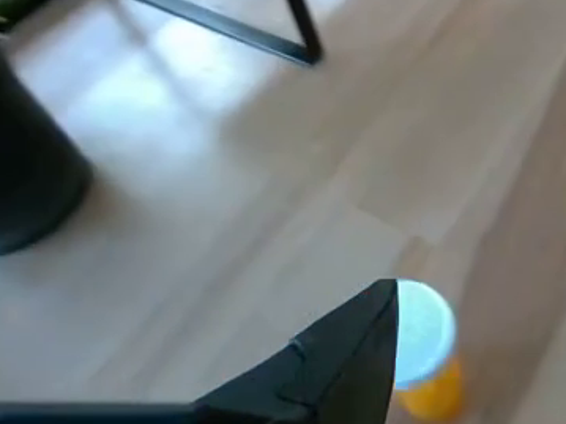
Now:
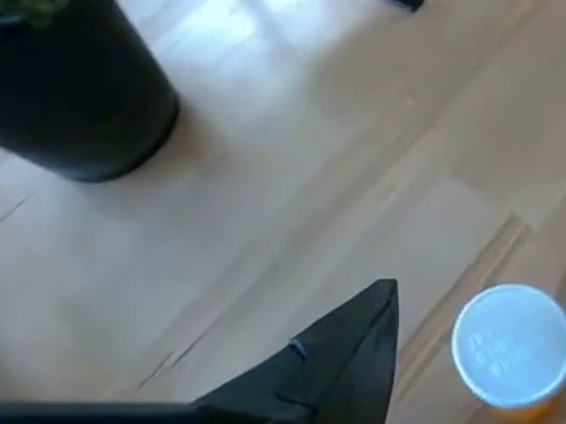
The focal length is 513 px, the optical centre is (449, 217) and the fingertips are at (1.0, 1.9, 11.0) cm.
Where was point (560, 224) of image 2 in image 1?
[457, 239]
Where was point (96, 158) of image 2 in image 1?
out of view
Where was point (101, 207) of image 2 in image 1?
[6, 277]
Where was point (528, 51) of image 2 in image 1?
[420, 91]
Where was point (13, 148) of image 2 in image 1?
out of view
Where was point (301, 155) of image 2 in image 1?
[215, 206]
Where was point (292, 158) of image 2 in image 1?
[206, 210]
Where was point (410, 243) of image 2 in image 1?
[322, 273]
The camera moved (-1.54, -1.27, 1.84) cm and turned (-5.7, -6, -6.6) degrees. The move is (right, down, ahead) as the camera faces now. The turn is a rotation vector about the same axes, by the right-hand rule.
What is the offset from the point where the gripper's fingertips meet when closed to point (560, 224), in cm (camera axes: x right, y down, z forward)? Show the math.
Same point in image 1: (457, 239)
Lens distortion: small
Corrected for the turn = (457, 239) rotated by (5.7, 6, 6.6) degrees = (511, 192)
Disparity in x = 511 − 560 = -49 px
Pixels from centre = 511 − 449 = 62 px
Depth = (focal length × move right − pixels from centre × move ahead) ÷ disparity = (513 × (-1.54) − 62 × 1.84) ÷ (-49) = (-790.02 − 114.08) ÷ (-49) = -904.1 ÷ (-49) = 18.5 cm
Right of the camera = (x − centre x) × depth ÷ focal length = (560 − 449) × 18.5 ÷ 513 = 4.0 cm
Down from the camera = (y − centre y) × depth ÷ focal length = (224 − 217) × 18.5 ÷ 513 = 0.3 cm
Offset = (right, down, depth) − fingertips = (4.0, 0.3, 18.5) − (1.0, 1.9, 11.0) = (3.0, -1.6, 7.5) cm
Between the fingers? no
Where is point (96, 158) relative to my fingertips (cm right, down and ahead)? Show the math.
Same point in image 1: out of view, so can't triangulate
Depth ≈ 21.5 cm
Right of the camera ≈ -15.0 cm
Down from the camera ≈ -2.5 cm
Offset = (right, down, depth) − fingertips = (-15.0, -2.5, 21.5) − (1.0, 1.9, 11.0) = (-16.0, -4.4, 10.5) cm
Between the fingers? no
